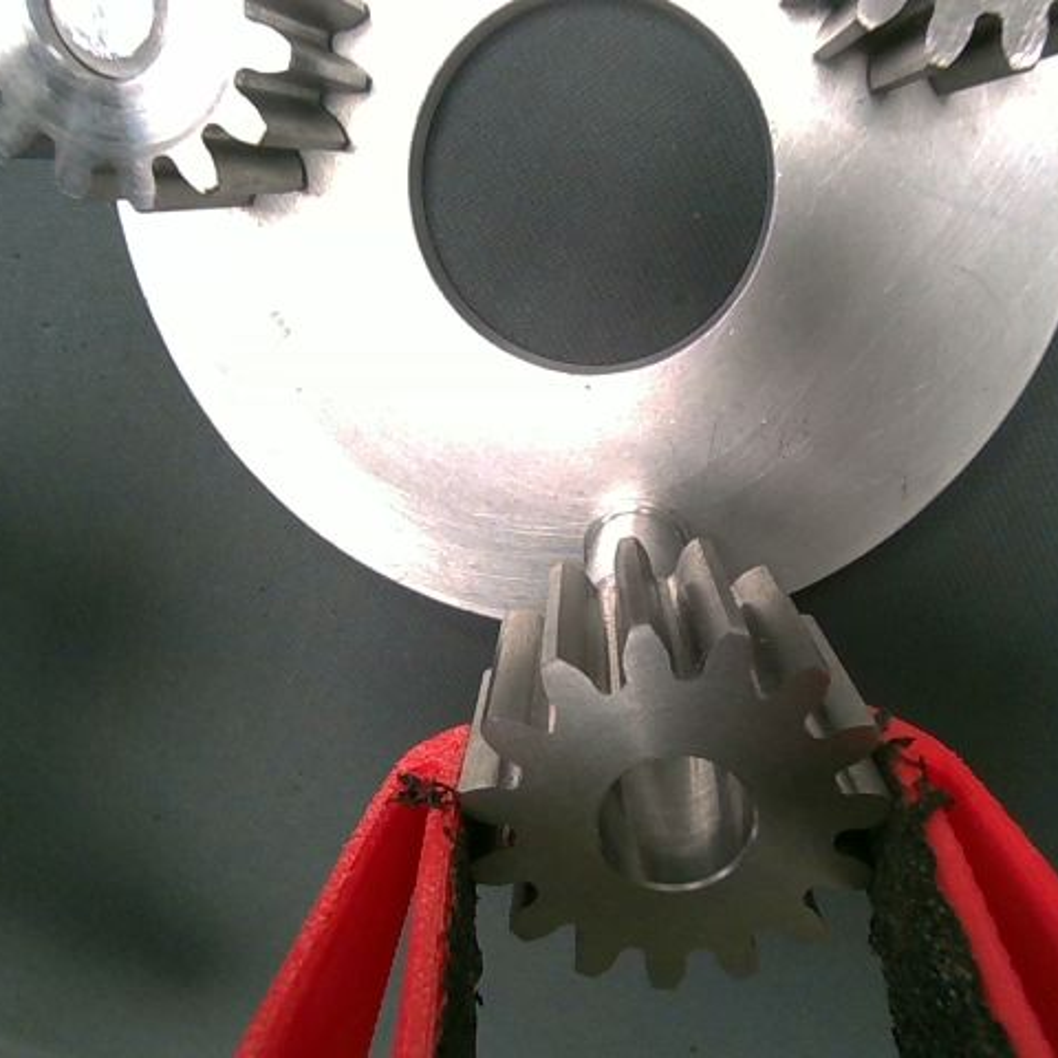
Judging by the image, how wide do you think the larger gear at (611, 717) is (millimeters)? Roughly 39 millimeters.
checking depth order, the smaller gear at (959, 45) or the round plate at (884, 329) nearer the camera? The smaller gear.
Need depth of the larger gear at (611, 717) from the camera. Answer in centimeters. Roughly 7.6 centimeters.
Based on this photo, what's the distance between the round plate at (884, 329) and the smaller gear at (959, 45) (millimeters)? Roughly 44 millimeters.
